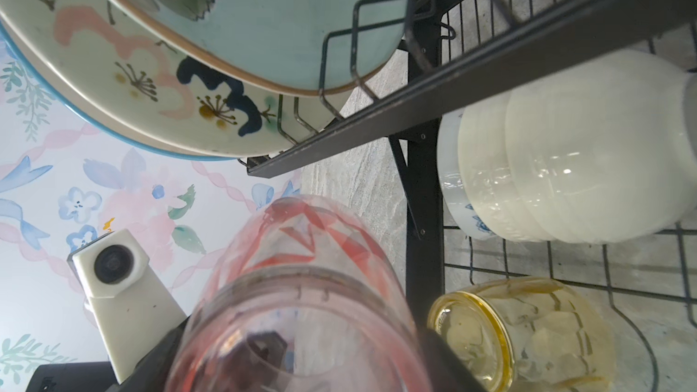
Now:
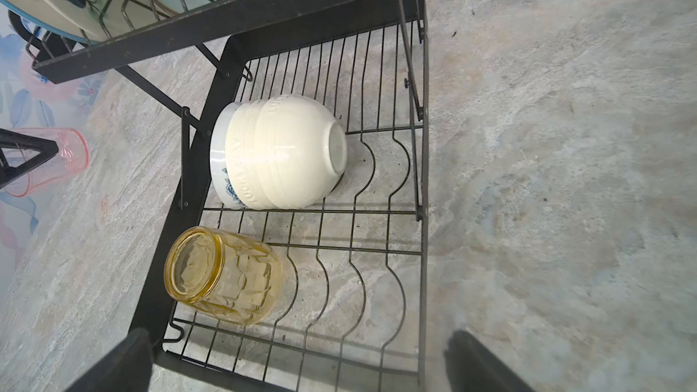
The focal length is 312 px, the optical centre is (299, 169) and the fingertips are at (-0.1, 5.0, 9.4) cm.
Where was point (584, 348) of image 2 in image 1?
out of view
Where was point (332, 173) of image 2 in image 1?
out of view
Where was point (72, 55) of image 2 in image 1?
[269, 164]
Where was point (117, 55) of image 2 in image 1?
[308, 157]
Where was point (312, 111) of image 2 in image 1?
[620, 82]
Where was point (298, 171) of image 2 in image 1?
[608, 188]
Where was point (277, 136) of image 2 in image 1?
[551, 139]
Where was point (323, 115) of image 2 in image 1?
[648, 78]
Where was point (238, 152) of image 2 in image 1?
[486, 185]
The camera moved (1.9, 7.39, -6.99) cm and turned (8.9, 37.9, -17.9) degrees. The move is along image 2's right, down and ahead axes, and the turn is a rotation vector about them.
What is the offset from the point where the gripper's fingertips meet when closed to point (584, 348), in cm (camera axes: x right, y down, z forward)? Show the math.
In image 1: out of view, so can't triangulate
Depth by eye ~ 22.8 cm
Right of the camera ~ 21.0 cm
Down from the camera ~ 12.2 cm
Offset = (right, down, depth) - fingertips = (21.0, 12.2, 22.8) - (-0.1, 5.0, 9.4) = (21.1, 7.2, 13.4) cm
Would the fingertips close on that exact spot? no
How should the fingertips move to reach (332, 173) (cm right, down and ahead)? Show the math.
In image 1: out of view, so can't triangulate
Depth by eye ~ 29.9 cm
Right of the camera = (x - centre x) * depth / focal length = (332 - 299) * 29.9 / 312 = 3.2 cm
Down from the camera = (y - centre y) * depth / focal length = (173 - 169) * 29.9 / 312 = 0.4 cm
Offset = (right, down, depth) - fingertips = (3.2, 0.4, 29.9) - (-0.1, 5.0, 9.4) = (3.3, -4.6, 20.5) cm
Would the fingertips close on that exact spot? no
